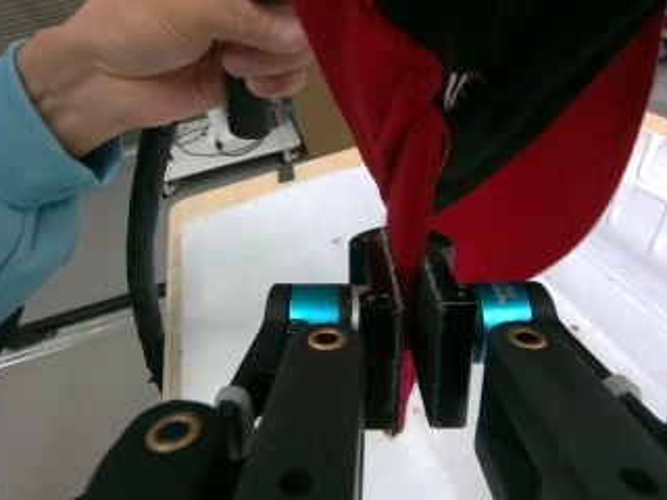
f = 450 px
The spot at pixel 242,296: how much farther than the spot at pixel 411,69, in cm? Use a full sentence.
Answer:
From the viewpoint, the spot at pixel 242,296 is farther than the spot at pixel 411,69 by approximately 30.1 centimeters.
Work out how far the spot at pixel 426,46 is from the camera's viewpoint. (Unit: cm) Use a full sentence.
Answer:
The depth of the spot at pixel 426,46 is 7.7 centimeters.
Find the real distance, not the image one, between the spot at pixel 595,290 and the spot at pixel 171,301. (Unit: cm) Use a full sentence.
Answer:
A string stretched from the spot at pixel 595,290 to the spot at pixel 171,301 would measure 33.4 centimeters.
